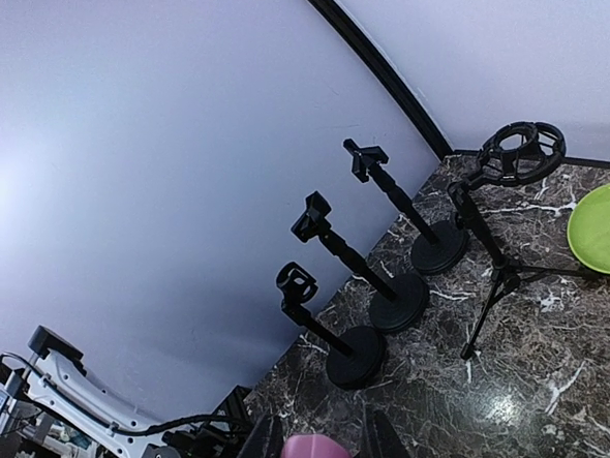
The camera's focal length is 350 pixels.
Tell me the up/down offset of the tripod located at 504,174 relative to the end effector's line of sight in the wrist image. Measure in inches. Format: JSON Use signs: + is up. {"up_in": 0.8}
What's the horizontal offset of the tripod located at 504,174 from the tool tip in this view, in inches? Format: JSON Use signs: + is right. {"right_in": 6.8}
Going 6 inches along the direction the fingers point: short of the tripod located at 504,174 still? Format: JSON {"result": true}
